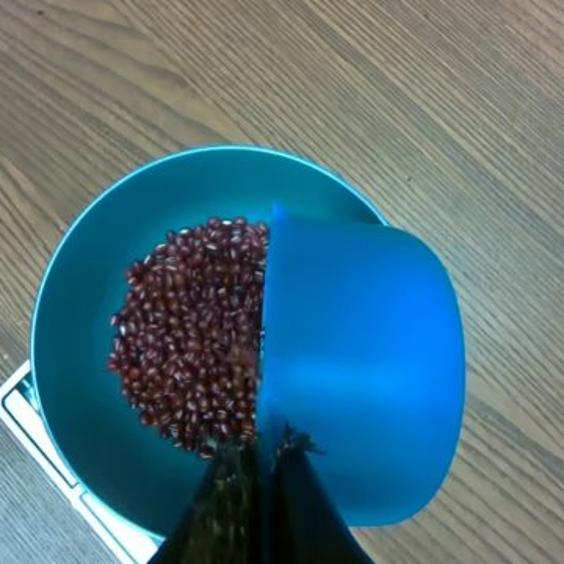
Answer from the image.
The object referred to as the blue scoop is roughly 66 millimetres long.
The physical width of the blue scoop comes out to 41 millimetres.
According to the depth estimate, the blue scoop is 101 millimetres from the camera.
